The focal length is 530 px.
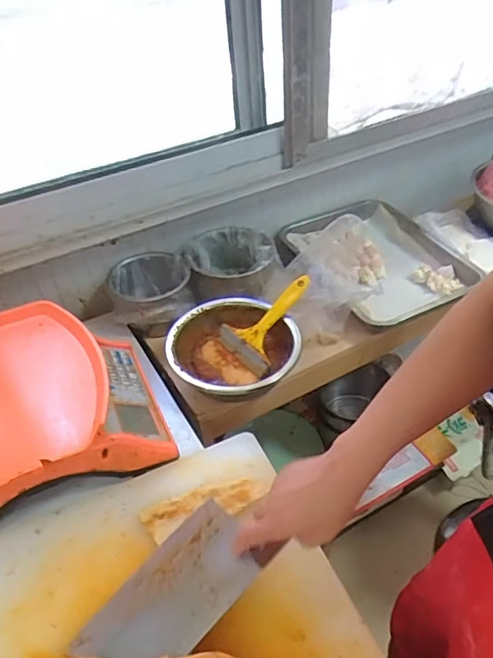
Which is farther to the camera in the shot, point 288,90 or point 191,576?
point 288,90

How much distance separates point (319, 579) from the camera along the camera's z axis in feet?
1.792

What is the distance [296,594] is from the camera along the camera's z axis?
0.537 meters

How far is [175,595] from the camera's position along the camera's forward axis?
52.1 centimetres

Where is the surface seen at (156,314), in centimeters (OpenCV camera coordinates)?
(-14.2, -2.1, 86.0)

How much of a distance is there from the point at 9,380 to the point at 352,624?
504 mm

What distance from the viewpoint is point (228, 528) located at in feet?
1.797

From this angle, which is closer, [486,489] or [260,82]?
[260,82]

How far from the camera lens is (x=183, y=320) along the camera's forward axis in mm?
821

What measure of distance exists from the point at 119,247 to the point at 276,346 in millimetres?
307

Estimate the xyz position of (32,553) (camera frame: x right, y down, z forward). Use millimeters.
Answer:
(-243, 255, 594)

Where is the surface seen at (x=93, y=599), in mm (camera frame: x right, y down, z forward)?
(-164, 290, 551)

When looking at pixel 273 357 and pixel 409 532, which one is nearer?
pixel 273 357

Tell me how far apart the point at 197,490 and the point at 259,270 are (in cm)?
39.3

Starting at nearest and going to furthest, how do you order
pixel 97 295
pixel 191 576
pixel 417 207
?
pixel 191 576 < pixel 97 295 < pixel 417 207

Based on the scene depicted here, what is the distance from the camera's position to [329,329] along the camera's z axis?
85.4 centimetres

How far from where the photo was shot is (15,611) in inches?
21.29

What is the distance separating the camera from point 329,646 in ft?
1.624

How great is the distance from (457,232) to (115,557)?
2.706ft

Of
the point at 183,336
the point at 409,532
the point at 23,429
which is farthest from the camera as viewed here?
the point at 409,532

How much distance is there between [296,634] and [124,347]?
47.5 centimetres

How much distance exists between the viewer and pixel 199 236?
962mm

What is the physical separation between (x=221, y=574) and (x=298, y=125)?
0.679 m
